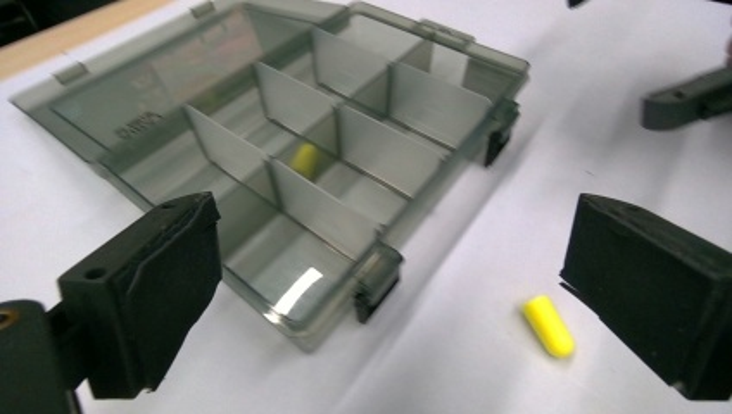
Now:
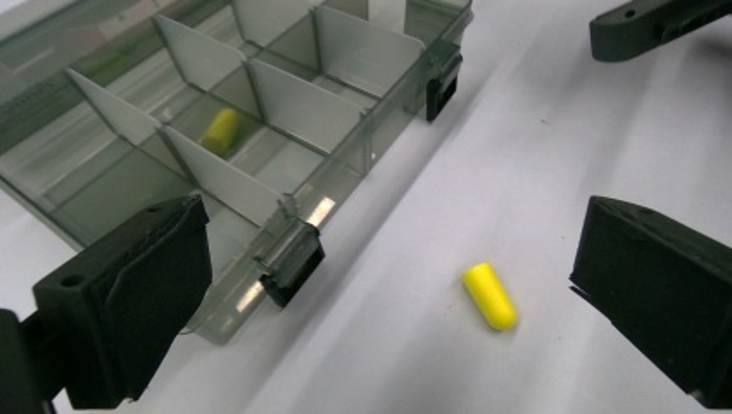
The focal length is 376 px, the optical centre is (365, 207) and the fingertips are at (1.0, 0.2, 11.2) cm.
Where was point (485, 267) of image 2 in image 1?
[544, 299]
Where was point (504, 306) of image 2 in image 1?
[562, 336]
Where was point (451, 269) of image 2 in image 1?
[510, 300]
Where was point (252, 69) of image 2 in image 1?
[341, 114]
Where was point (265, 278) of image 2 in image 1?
[359, 296]
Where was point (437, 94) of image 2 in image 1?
[496, 143]
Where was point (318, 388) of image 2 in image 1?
[396, 398]
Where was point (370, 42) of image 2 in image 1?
[439, 95]
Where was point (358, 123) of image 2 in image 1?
[437, 167]
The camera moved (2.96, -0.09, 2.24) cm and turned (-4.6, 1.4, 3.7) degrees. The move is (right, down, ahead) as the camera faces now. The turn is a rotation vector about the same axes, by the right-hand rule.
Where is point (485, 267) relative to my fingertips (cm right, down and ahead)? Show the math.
Match in image 1: (544, 299)
Lens distortion: small
Without the rotation = (544, 299) rotated by (4.6, -1.4, -3.7) degrees = (535, 256)
Parallax in x = 535 - 485 = 50 px
Pixels from centre = 535 - 365 = 170 px
Depth = (focal length × move right - pixels from centre × move ahead) / parallax = (376 × 2.96 - 170 × 2.24) / 50 = (1112.96 - 380.8) / 50 = 732.16 / 50 = 14.6 cm
Right of the camera = (x - centre x) × depth / focal length = (485 - 365) × 14.6 / 376 = 4.7 cm
Down from the camera = (y - centre y) × depth / focal length = (267 - 207) × 14.6 / 376 = 2.3 cm
Offset = (right, down, depth) - fingertips = (4.7, 2.3, 14.6) - (1.0, 0.2, 11.2) = (3.7, 2.1, 3.4) cm
Between the fingers? no
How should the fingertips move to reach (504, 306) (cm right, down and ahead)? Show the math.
Match in image 1: (562, 336)
Lens distortion: small
Without the rotation = (562, 336) rotated by (4.6, -1.4, -3.7) degrees = (553, 290)
Parallax in x = 553 - 504 = 49 px
Pixels from centre = 553 - 365 = 188 px
Depth = (focal length × move right - pixels from centre × move ahead) / parallax = (376 × 2.96 - 188 × 2.24) / 49 = (1112.96 - 421.12) / 49 = 691.84 / 49 = 14.1 cm
Right of the camera = (x - centre x) × depth / focal length = (504 - 365) × 14.1 / 376 = 5.2 cm
Down from the camera = (y - centre y) × depth / focal length = (306 - 207) × 14.1 / 376 = 3.7 cm
Offset = (right, down, depth) - fingertips = (5.2, 3.7, 14.1) - (1.0, 0.2, 11.2) = (4.2, 3.5, 2.9) cm
Between the fingers? no
